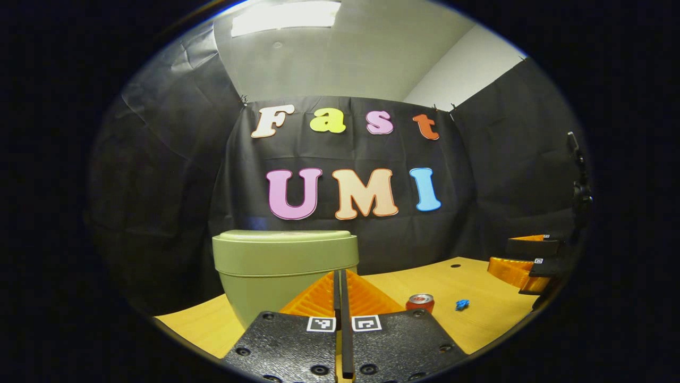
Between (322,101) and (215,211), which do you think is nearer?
(215,211)

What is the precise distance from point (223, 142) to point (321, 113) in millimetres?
667

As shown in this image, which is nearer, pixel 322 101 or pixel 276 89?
pixel 322 101

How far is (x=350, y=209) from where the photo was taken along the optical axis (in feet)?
2.686

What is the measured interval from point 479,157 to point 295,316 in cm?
114.5

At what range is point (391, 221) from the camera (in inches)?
31.90

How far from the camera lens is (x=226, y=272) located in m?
0.154

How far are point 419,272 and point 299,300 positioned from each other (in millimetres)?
787

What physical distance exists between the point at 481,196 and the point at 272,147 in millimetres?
1253

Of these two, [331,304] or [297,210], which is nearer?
[331,304]

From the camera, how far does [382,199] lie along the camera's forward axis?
83.6 centimetres

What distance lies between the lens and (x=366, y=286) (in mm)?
114

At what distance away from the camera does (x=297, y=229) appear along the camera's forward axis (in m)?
0.796

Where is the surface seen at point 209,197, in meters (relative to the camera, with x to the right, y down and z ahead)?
(-0.723, 0.022, 0.732)

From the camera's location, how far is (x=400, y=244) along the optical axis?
30.73 inches

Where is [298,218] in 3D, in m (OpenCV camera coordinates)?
(-0.205, 0.143, 0.809)

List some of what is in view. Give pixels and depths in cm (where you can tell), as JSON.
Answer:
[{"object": "olive-green bin", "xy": [284, 271], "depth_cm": 18.0}, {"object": "red pop can", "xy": [420, 302]}, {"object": "small blue crumpled paper", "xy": [461, 304]}]

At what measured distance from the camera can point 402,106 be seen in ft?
3.459
